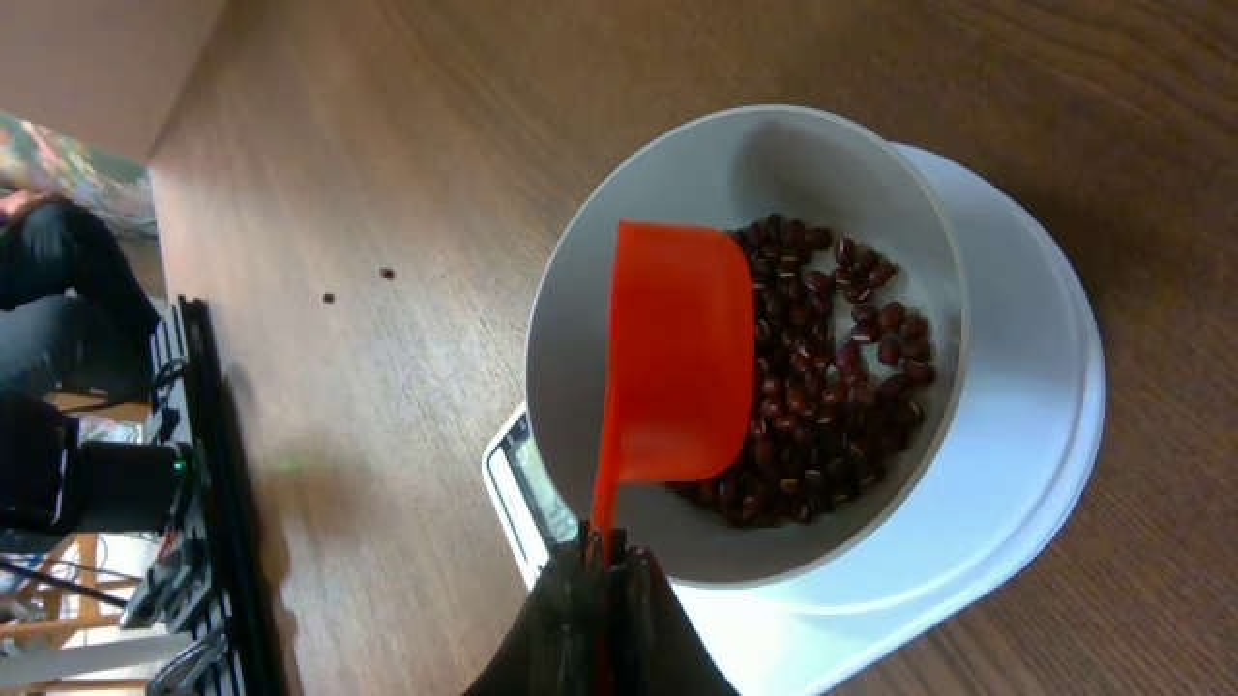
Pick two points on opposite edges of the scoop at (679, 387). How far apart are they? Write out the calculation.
Real size ≈ 2.6 cm
Opposite edges: (607, 381), (751, 394)
Size in the image = √((751 − 607)² + (394 − 381)²) = 145 px
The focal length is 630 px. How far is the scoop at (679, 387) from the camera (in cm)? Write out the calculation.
Depth = focal length × real size ÷ size in the image = 630 × 2.6 ÷ 145 = 11.3 cm
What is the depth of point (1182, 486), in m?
0.162
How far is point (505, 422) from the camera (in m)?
0.314
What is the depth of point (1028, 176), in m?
0.199
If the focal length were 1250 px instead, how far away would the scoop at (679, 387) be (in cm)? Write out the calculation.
Depth = focal length × real size ÷ size in the image = 1250 × 2.6 ÷ 145 = 22.4 cm
